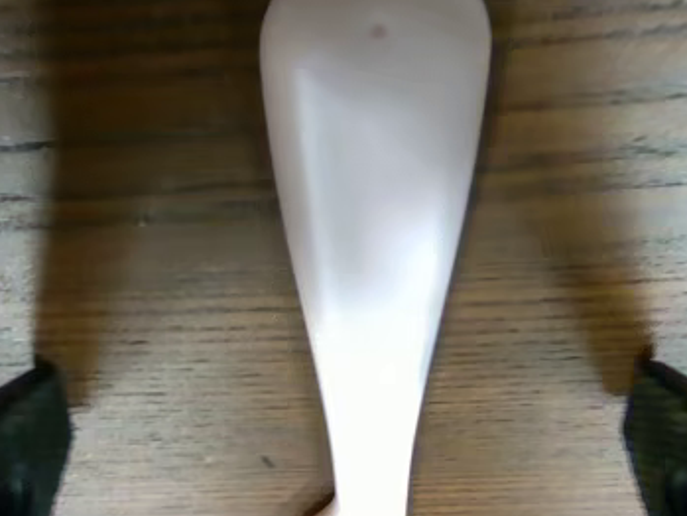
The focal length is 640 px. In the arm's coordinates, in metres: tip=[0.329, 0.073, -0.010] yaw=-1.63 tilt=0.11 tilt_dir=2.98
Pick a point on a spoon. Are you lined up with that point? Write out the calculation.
Spoon: at (374, 22)
Where the gripper would land: (347, 399)
Offset right in the picture ≈ 0.002 m
Offset up in the picture ≈ 0.060 m
Picture right, in the arm's axes = (cos(yaw), sin(yaw)) = (cos(-1.63), sin(-1.63)) = (-0.059, -0.998)
Picture up, in the arm's axes = (-sin(yaw), cos(yaw)) = (0.998, -0.059)
Move = offset right * picture right + offset up * picture up = 0.002 * (-0.059, -0.998) + 0.060 * (0.998, -0.059) = (0.060, -0.006) m
New position = tip + move = (0.329, 0.073) + (0.060, -0.006) = (0.389, 0.067) m
Distance to move = sqrt(0.060^2 + (-0.006)^2) = 0.060 m
Lined up (within 0.02 m)? 0.060 >= 0.02, so no
